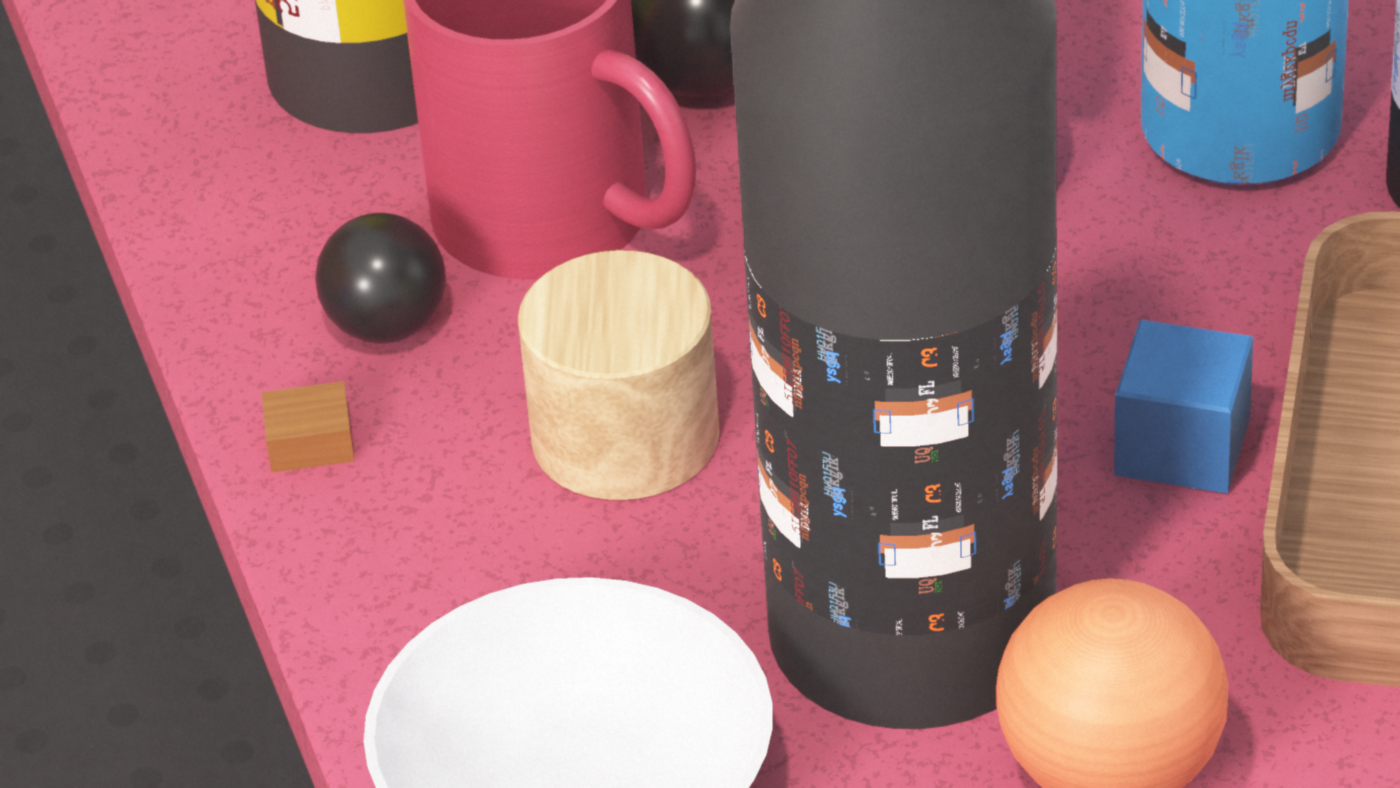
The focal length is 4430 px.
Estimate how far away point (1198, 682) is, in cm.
125.3
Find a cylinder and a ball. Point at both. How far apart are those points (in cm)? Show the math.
Cylinder: pixel (619, 374), depth: about 136.2 cm
Ball: pixel (1112, 689), depth: about 124.5 cm
Gap across the image: about 16.6 cm
Depth gap = 136.2 - 124.5 = 11.7 cm
Distance = sqrt(gap across the image^2 + depth gap^2) = sqrt(16.6^2 + 11.7^2) = 20.3 cm
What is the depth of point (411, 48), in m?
1.445
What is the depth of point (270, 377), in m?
1.450
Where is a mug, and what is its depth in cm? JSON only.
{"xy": [539, 131], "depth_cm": 143.7}
